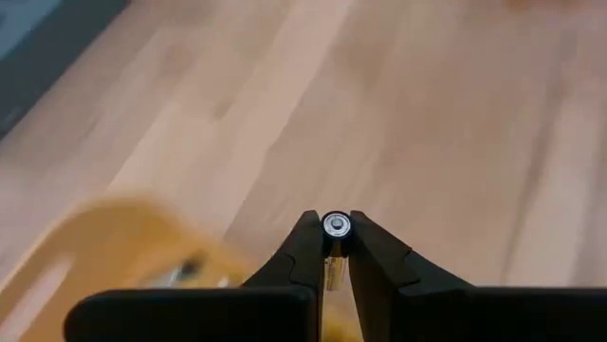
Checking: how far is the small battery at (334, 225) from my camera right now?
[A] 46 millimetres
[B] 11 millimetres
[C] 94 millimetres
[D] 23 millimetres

[C]

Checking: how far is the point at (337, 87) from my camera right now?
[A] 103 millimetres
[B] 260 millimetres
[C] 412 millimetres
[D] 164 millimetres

[B]

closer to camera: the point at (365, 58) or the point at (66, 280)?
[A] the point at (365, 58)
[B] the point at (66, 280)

[B]

